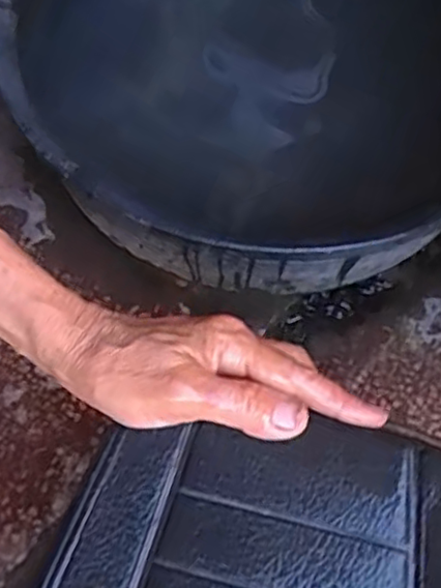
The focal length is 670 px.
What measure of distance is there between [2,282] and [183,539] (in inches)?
5.72

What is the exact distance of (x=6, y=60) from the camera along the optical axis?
474 mm

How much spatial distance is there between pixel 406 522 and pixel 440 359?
233 millimetres

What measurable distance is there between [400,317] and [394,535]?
25.0 centimetres

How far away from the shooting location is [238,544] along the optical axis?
314mm

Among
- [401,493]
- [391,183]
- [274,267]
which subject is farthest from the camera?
[391,183]

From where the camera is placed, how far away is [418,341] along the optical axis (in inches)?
20.94

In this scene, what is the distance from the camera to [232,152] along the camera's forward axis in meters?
0.582

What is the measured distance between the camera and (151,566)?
31.3 centimetres

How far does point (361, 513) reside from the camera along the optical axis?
1.037 ft

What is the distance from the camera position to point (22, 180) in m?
0.575

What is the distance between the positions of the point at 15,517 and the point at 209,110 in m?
0.357

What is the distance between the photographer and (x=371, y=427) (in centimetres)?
33.1

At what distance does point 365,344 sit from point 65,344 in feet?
0.919

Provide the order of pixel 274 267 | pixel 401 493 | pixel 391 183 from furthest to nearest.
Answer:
pixel 391 183, pixel 274 267, pixel 401 493

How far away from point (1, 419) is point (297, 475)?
0.254 metres

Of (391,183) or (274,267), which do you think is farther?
(391,183)

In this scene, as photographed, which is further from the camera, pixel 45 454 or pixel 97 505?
pixel 45 454

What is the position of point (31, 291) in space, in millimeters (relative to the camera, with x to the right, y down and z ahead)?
(-91, -3, 327)

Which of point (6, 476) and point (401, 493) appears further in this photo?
point (6, 476)

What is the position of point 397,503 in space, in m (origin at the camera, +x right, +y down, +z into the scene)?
(0.080, 0.093, 0.318)

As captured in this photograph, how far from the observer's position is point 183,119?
22.89 inches

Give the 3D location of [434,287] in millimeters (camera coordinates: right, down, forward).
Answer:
(175, -8, 548)
